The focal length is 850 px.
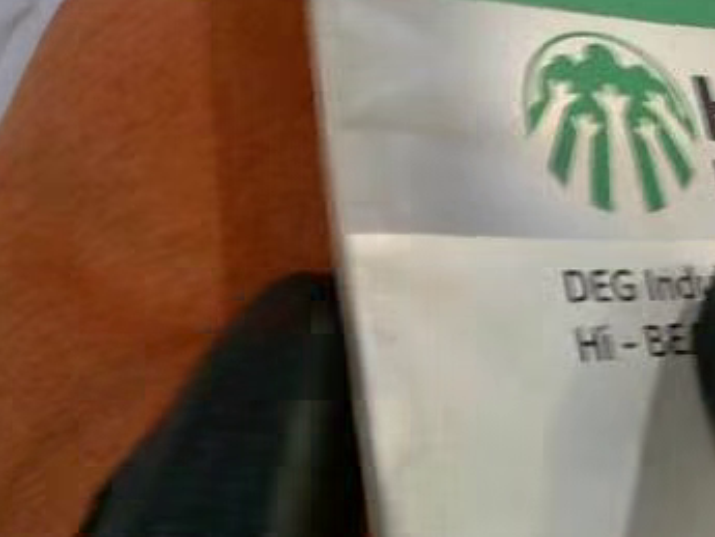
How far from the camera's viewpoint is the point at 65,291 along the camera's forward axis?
105mm

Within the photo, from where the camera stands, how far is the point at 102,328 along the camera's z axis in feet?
0.331

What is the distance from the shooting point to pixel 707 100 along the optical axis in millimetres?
110

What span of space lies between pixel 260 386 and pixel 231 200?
33mm

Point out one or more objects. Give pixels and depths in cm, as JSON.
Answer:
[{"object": "orange cushion", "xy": [81, 258], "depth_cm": 10.6}]

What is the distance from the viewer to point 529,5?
109 mm

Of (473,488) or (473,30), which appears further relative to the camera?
(473,30)

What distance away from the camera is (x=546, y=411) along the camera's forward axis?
0.090m

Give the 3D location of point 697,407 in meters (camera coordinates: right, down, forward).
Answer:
(0.039, 0.016, 0.093)

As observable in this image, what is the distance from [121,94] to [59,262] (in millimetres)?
24

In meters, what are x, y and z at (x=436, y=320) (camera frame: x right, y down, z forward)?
(0.009, 0.006, 0.092)

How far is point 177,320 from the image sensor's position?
9.8cm

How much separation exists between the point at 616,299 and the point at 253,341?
0.042 meters

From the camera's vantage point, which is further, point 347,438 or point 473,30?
point 473,30

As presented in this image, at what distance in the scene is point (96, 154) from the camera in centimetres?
11.2

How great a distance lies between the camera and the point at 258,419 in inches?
2.91

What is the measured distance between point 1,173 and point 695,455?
9.6 cm
